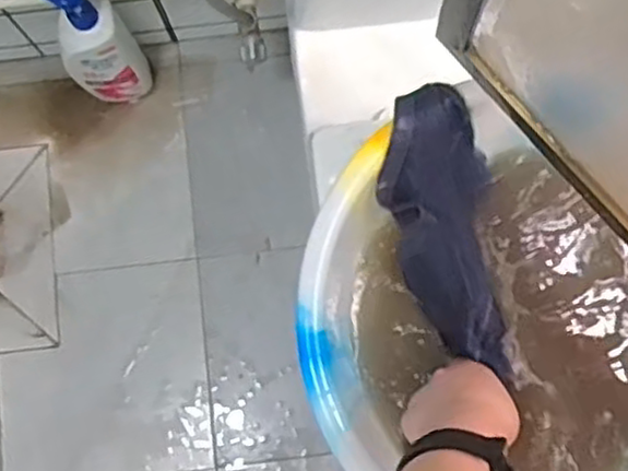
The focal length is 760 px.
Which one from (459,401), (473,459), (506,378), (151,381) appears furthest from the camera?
(151,381)

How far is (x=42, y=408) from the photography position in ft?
3.494

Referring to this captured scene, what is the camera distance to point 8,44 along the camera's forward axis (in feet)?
3.595

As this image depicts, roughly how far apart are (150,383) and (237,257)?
0.214 metres

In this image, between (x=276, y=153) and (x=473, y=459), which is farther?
(x=276, y=153)

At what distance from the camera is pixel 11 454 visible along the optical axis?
41.82 inches

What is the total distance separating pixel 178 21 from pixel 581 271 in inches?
29.94

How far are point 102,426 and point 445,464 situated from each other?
2.570ft

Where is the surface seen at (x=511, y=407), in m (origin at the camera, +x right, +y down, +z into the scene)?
(0.134, 0.116, 0.509)

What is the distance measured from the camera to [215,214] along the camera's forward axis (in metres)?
1.125

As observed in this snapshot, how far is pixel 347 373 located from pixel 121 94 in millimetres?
680

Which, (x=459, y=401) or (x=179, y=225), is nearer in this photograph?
(x=459, y=401)

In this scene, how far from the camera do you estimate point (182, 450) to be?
1.065 metres

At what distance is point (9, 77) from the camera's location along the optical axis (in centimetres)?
113.7

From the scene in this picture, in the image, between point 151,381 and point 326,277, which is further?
point 151,381

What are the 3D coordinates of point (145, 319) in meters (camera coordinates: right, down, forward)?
(-0.243, 0.121, 1.099)

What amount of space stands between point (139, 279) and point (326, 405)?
62.5 centimetres

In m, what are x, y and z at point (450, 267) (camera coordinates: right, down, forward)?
(0.107, 0.025, 0.589)

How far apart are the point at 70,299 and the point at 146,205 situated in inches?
6.81

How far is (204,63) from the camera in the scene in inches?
45.26

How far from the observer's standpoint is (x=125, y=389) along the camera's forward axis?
1067mm

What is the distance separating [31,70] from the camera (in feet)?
3.724

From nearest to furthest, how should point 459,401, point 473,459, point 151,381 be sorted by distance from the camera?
1. point 473,459
2. point 459,401
3. point 151,381
